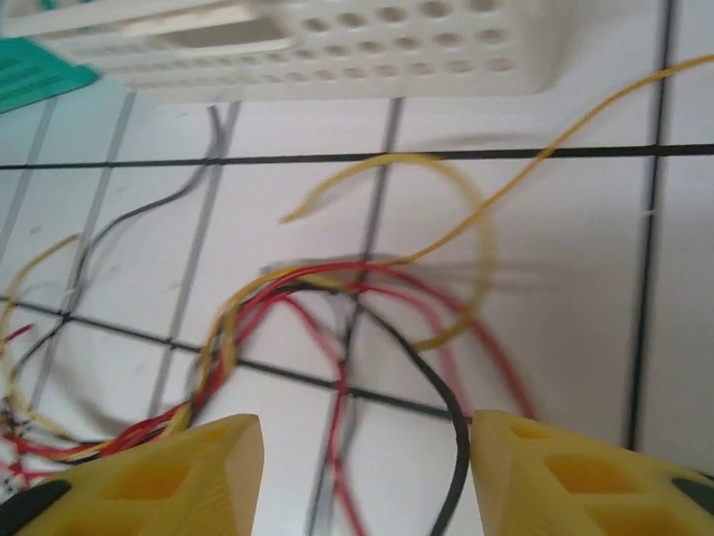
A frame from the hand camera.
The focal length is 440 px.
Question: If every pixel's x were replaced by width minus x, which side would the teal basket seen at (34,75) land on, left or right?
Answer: right

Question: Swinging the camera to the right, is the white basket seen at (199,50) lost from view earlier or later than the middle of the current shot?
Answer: earlier

